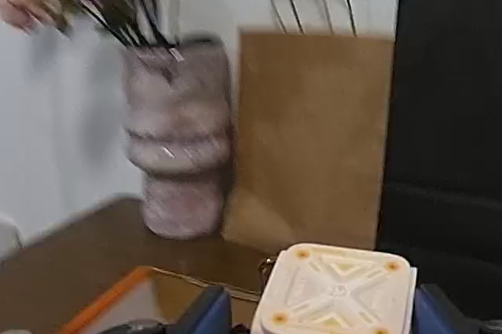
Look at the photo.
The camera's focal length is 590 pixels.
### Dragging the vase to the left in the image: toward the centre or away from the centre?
Away from the centre

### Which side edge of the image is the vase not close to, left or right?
Right

